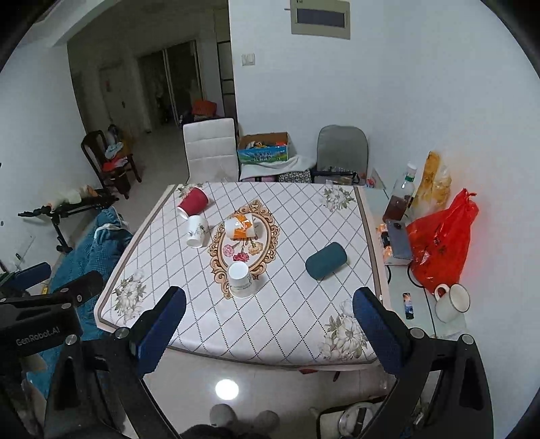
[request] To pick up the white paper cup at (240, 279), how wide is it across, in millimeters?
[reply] 65 mm
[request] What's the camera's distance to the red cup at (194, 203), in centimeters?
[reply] 77.8 cm
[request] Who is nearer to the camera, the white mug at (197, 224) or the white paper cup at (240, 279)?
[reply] the white paper cup
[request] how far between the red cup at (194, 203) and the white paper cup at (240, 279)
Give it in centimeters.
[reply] 40.8 cm
